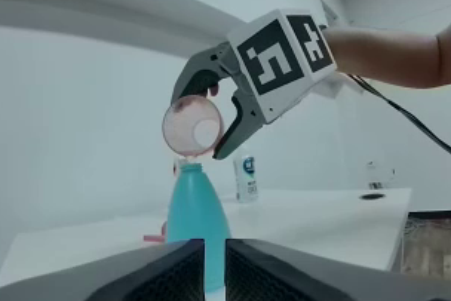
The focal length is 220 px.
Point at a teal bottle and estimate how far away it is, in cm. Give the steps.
Pixel: (196, 215)
Edge pixels: (166, 227), (227, 227)
Size in pixels = 227 - 166 = 61 px
True size ≈ 6.7 cm
Depth = focal length × true size / size in pixels = 220 × 6.7 / 61 = 24.2 cm
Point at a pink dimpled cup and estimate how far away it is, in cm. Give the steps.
Pixel: (193, 120)
Edge pixels: (162, 126), (221, 126)
Size in pixels = 221 - 162 = 59 px
True size ≈ 7.5 cm
Depth = focal length × true size / size in pixels = 220 × 7.5 / 59 = 28.0 cm
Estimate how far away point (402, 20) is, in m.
1.846
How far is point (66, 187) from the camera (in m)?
0.552
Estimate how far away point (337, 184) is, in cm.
169.3
